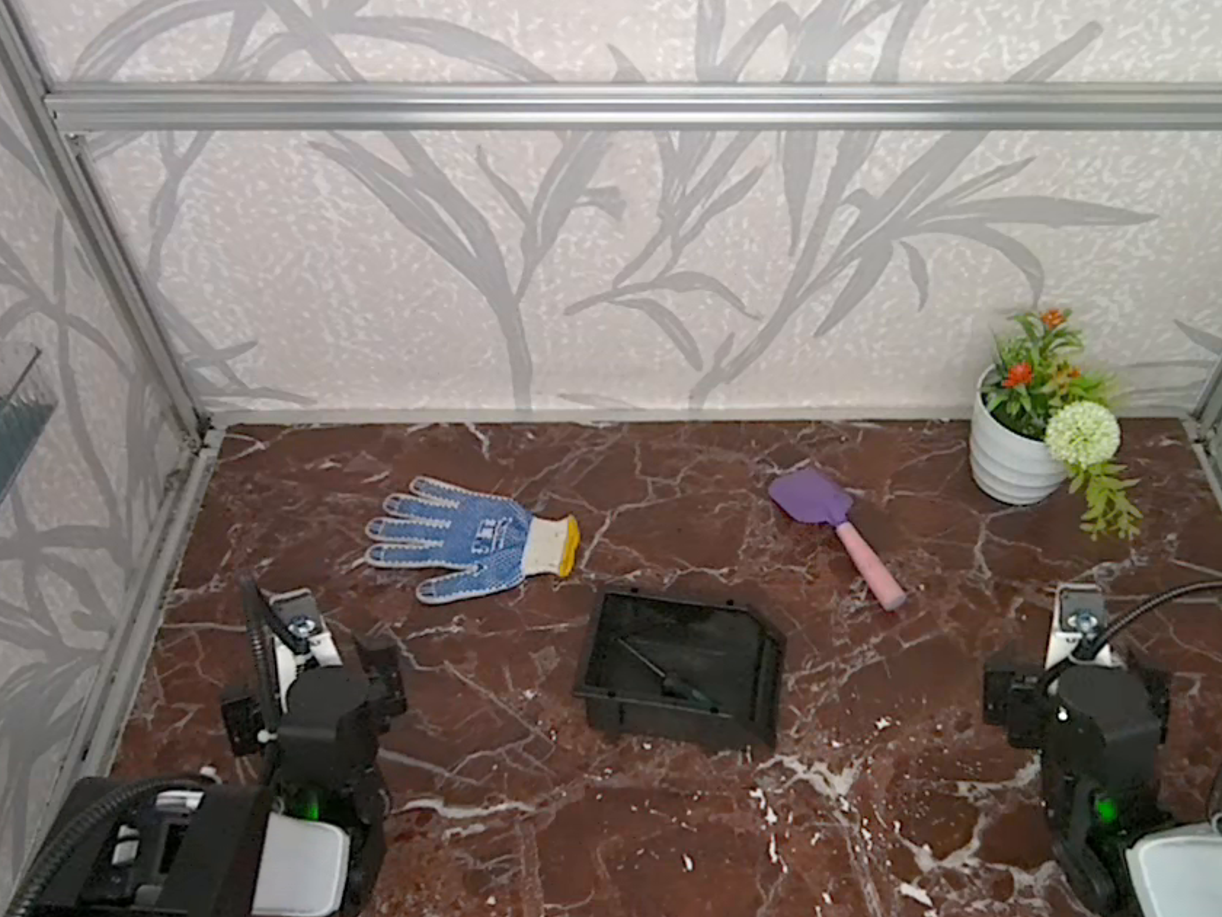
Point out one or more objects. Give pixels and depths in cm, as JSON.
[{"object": "purple pink toy spatula", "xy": [803, 491], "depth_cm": 116.9}, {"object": "blue white work glove", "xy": [479, 545], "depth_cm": 111.7}, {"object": "potted artificial flower plant", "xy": [1049, 422], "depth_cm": 103.7}]
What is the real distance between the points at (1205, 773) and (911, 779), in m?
0.265
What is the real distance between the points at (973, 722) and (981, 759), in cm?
3.8
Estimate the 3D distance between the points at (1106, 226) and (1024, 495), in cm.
28.7
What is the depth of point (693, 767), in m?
0.964
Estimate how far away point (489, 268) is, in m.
1.127
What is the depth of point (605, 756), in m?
0.969
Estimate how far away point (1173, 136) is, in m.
1.020
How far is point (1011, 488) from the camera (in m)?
1.129
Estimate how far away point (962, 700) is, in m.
1.008
